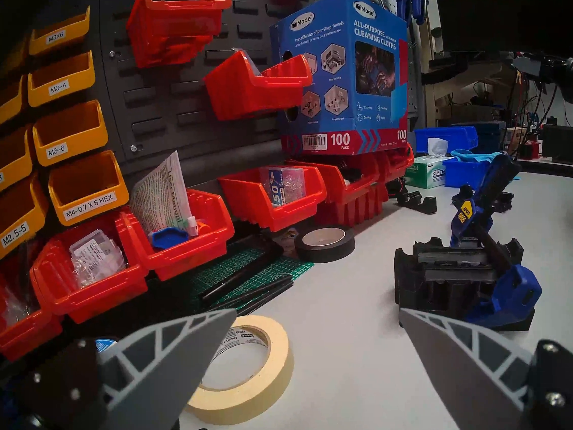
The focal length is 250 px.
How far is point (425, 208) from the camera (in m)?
0.535
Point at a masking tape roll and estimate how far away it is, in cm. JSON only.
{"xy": [234, 405], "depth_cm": 18.1}
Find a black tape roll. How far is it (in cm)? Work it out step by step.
Pixel: (329, 244)
Endpoints: (296, 250), (354, 239)
Size in the image = sqrt((354 - 296)^2 + (250 - 239)^2) = 59 px
Physical size: about 10.1 cm
Depth = focal length * physical size / size in the image = 250 * 10.1 / 59 = 42.8 cm
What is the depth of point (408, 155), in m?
0.496
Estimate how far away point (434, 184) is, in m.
0.708
